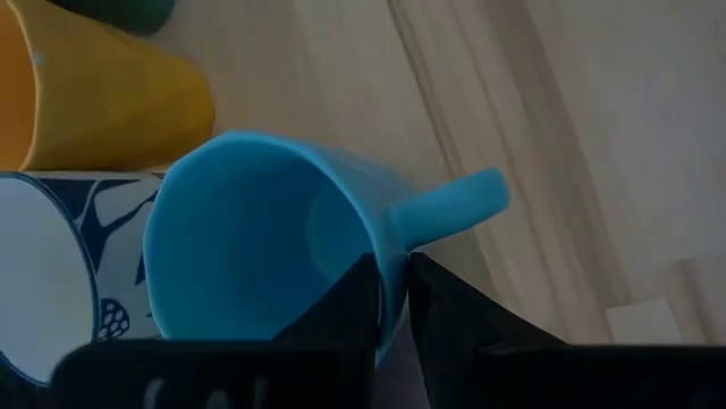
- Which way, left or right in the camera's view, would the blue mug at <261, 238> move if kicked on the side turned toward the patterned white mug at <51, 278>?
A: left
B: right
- B
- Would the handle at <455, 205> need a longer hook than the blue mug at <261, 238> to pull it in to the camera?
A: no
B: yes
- A
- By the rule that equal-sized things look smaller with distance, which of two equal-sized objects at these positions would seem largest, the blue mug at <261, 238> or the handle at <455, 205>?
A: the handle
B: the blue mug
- A
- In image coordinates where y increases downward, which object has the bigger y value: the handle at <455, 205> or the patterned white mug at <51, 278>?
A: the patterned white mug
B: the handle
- A
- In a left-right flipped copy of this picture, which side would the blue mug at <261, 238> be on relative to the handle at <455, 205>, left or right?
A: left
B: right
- B
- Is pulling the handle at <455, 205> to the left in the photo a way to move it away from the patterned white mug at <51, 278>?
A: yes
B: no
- B
